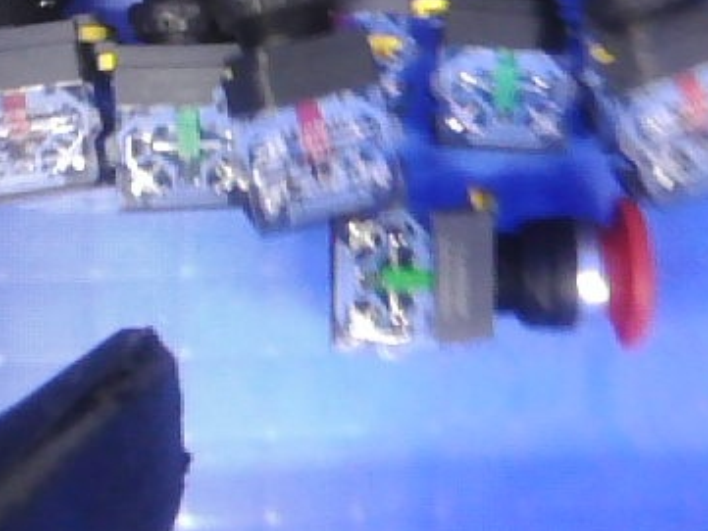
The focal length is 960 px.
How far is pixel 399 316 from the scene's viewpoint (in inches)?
9.09

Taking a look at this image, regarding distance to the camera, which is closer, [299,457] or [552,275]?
[552,275]

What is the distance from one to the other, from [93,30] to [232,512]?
12.2cm

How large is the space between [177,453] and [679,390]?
6.57 inches

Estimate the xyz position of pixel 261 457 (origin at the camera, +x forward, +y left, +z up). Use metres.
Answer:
(0.254, 0.023, -0.048)

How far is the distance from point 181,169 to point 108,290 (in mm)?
44

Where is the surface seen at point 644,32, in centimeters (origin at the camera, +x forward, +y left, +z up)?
(20.5, -6.4, 5.1)

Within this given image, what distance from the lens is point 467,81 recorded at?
0.22 metres

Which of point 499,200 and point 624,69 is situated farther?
point 499,200

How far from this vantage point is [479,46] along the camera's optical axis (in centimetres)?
22.1

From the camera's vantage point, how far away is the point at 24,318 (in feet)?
0.83

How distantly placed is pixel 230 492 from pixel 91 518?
0.16 m

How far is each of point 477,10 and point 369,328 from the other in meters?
0.08

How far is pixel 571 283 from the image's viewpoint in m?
0.23

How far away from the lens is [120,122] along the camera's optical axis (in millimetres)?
224

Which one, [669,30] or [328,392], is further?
[328,392]

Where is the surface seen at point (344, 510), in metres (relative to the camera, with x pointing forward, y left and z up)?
(0.253, 0.002, -0.061)

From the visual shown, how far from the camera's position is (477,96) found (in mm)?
221

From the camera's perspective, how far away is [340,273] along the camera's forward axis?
23.2 cm

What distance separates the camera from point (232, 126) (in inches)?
8.24

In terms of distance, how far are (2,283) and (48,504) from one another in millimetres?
175
